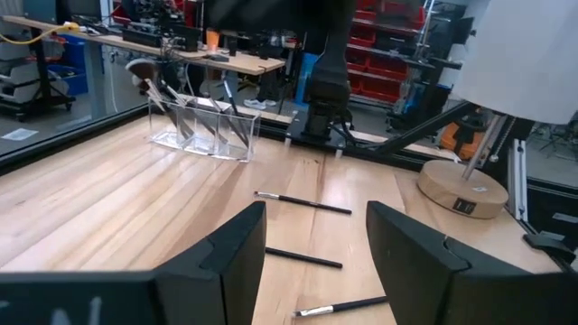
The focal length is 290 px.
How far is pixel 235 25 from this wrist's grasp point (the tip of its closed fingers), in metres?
0.145

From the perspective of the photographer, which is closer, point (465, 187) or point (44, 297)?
point (44, 297)

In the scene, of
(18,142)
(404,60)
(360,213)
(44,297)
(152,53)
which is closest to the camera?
(44,297)

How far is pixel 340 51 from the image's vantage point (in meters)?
0.540

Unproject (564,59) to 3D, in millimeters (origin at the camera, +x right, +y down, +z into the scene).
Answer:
(324, -126, 344)

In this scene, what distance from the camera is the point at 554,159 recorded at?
3.171 meters

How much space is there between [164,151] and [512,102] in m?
0.519

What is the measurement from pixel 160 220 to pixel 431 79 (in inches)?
146.81

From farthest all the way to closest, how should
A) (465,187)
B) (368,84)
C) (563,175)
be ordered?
(368,84) → (563,175) → (465,187)

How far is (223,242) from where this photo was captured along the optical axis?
0.073 metres

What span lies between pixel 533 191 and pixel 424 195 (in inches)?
9.86

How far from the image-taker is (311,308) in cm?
26.3

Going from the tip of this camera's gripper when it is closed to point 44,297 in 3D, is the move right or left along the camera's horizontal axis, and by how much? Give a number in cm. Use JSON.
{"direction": "left", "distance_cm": 4.0}

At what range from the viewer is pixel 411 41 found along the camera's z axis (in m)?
3.575

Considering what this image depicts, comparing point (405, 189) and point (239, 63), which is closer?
point (405, 189)

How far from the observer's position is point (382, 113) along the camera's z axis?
3.941m

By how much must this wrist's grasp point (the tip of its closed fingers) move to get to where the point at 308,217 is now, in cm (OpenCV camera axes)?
(1.2, 5.0, 28.0)

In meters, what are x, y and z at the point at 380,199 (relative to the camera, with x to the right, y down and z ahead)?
(0.141, 0.055, 0.463)

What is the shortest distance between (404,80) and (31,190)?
12.658 ft

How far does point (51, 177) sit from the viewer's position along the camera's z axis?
1.221 ft

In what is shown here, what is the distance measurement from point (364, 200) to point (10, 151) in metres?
0.491

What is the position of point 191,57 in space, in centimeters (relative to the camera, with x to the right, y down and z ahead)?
(-60.9, -65.9, 178.0)

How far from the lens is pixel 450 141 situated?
3.226 metres

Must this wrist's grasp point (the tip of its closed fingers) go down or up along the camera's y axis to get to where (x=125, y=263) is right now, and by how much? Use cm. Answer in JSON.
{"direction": "down", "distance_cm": 7.3}

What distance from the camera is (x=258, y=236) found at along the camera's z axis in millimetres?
90

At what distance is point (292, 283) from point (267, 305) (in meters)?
0.035

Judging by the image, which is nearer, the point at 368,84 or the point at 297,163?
the point at 297,163
